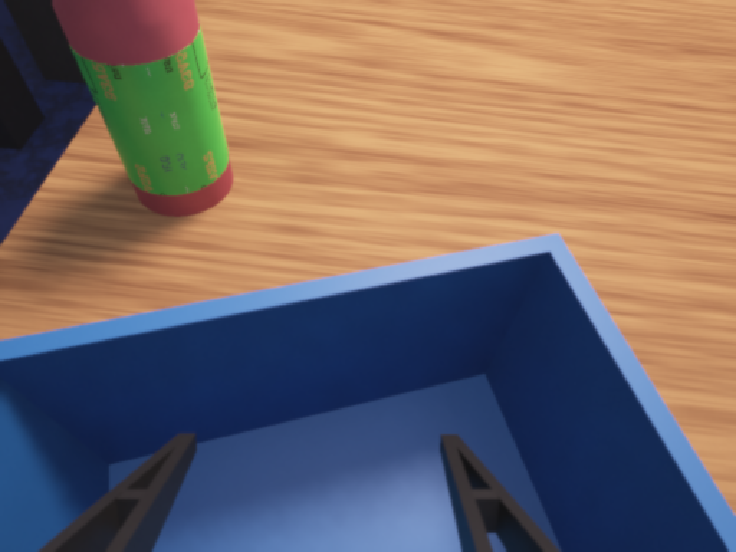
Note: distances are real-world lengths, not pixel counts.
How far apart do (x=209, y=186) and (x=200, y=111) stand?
4.0 cm

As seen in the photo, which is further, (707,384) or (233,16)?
(233,16)

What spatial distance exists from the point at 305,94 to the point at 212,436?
8.57 inches

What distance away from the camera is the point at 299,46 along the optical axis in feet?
1.157

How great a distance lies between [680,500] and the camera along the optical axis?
115mm

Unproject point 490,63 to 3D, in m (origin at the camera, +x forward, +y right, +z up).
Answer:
(0.351, 0.083, 0.143)

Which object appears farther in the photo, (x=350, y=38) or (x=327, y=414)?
(x=350, y=38)

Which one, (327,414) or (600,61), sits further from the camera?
(600,61)

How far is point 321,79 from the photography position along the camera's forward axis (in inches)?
13.06

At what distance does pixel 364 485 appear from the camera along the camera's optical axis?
186mm

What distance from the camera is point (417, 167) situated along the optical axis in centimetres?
28.8

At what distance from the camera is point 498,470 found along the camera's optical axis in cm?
19.1

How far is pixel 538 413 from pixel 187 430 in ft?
0.393

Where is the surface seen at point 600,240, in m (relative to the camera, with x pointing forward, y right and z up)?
(0.263, 0.118, 0.018)

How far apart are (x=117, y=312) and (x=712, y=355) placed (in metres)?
0.260

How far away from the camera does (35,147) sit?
5.371 ft

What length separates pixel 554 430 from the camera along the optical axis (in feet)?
0.542

